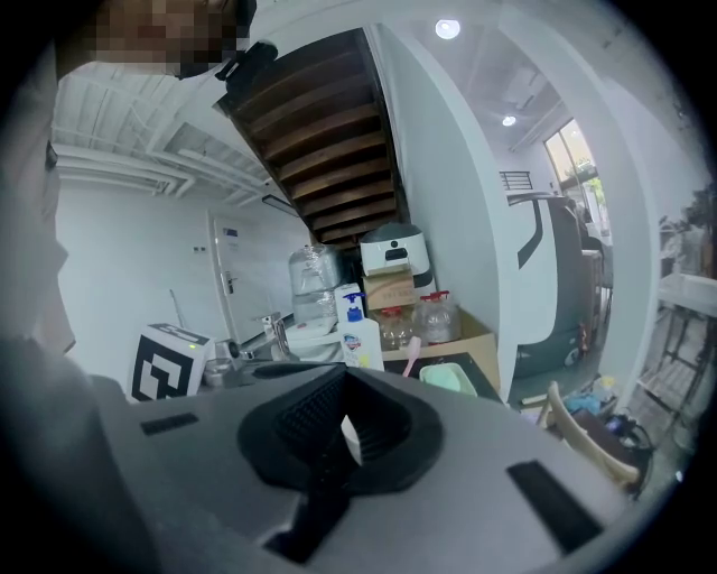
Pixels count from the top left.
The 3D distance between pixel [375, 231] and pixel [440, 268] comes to 2 ft.
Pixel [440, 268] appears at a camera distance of 4 ft.
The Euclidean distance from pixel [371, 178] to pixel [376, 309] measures 5 ft.
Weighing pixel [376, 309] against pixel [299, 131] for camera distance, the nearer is pixel [376, 309].
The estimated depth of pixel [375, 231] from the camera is 4 ft.
